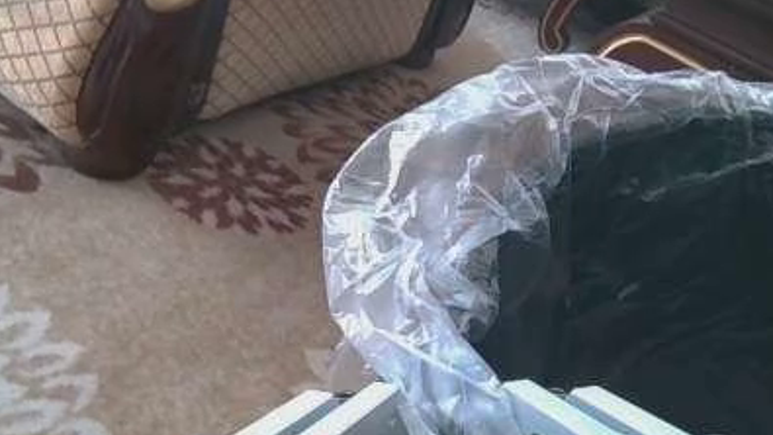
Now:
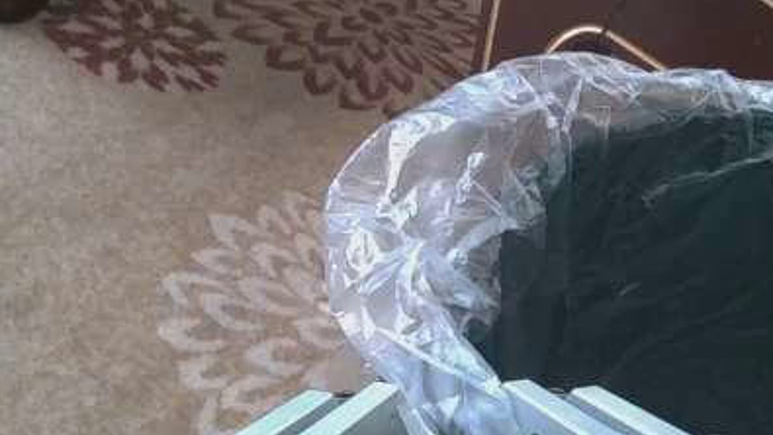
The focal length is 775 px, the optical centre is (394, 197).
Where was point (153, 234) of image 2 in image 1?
[255, 370]
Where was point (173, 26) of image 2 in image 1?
[262, 173]
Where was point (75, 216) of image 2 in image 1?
[186, 356]
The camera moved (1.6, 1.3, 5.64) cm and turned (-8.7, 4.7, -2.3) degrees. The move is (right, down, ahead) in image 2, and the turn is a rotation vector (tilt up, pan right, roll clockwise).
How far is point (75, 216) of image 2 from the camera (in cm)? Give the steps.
In image 1: (186, 356)
Lens distortion: small
Without the rotation = (186, 356) rotated by (8.7, -4.7, 2.3) degrees = (117, 229)
Parallax in x = 117 − 75 = 42 px
Pixels from centre = 117 − 394 = -277 px
Depth = (focal length × move right − pixels from centre × move ahead) / parallax = (775 × 1.6 − (-277) × 5.64) / 42 = (1240 − (-1562.28)) / 42 = 2802.28 / 42 = 66.7 cm
